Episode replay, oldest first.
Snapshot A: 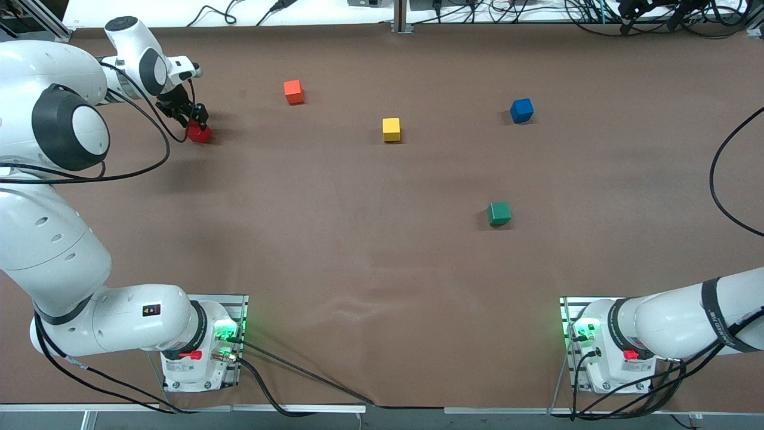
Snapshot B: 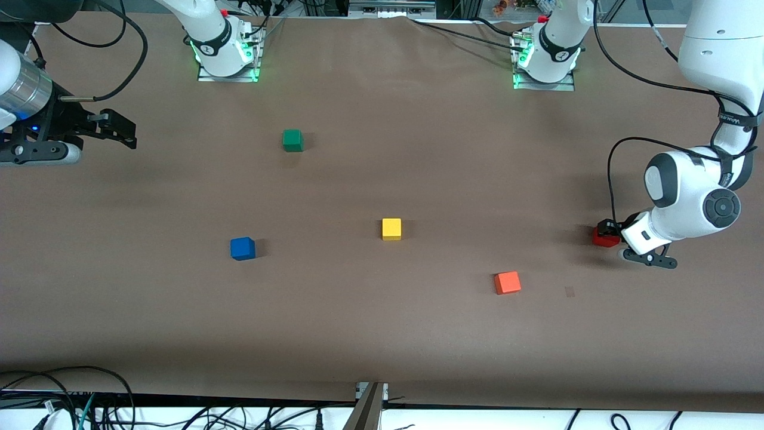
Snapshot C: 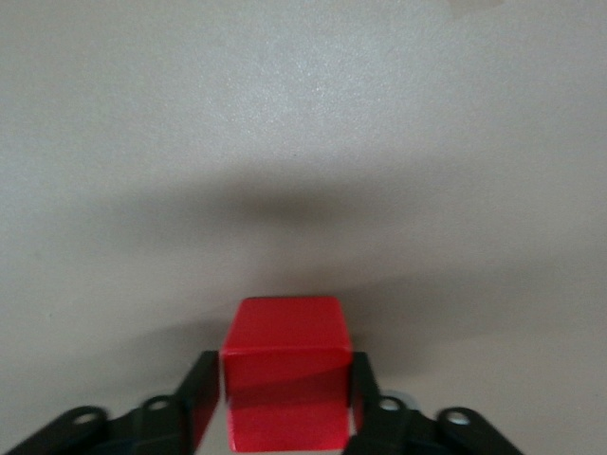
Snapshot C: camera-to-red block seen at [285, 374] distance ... 14.0 cm
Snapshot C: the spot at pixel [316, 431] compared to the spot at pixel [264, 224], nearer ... the spot at pixel [316, 431]
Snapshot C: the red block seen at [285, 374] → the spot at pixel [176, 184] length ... 9.6 cm
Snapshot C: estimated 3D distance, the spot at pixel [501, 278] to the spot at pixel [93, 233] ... 19.9 cm
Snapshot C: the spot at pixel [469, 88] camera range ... 16.1 cm
